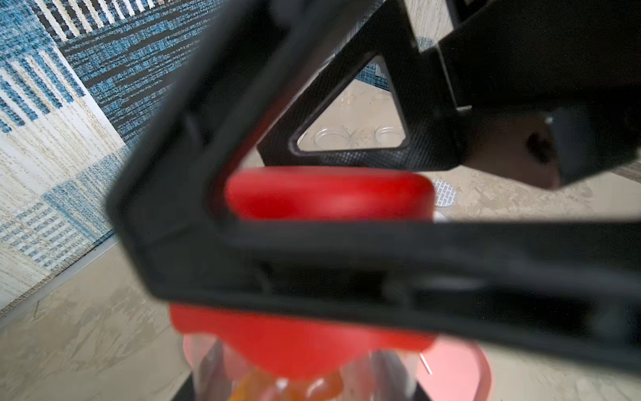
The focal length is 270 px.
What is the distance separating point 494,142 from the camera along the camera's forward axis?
0.086 meters

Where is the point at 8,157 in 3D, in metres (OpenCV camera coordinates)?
(-0.397, -0.051, 0.315)

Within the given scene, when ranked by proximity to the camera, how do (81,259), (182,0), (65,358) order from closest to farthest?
(65,358), (182,0), (81,259)

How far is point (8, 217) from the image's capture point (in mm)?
340

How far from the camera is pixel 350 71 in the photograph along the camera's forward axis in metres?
0.101

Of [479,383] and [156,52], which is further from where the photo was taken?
[156,52]

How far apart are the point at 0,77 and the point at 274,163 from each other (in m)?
0.403

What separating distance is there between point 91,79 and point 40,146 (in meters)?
0.108

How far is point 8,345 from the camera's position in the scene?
336mm

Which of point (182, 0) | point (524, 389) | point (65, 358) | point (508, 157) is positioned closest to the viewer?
point (508, 157)

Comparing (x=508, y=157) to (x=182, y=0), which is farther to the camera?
(x=182, y=0)

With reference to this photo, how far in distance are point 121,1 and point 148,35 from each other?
0.151 ft

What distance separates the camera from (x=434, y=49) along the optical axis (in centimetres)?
10.1

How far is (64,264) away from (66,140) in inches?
7.84

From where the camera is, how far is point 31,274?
15.28 inches

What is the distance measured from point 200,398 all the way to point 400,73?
0.372ft

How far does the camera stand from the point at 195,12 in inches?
16.04

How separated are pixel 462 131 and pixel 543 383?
0.329 m

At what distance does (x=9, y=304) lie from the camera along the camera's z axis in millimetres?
377

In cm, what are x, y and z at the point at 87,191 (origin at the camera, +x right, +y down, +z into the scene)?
(-36.8, -1.4, 40.1)

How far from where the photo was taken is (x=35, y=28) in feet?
0.935

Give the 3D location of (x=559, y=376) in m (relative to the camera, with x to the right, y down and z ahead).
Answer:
(0.248, 0.171, 0.299)

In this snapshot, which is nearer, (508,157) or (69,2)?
(508,157)
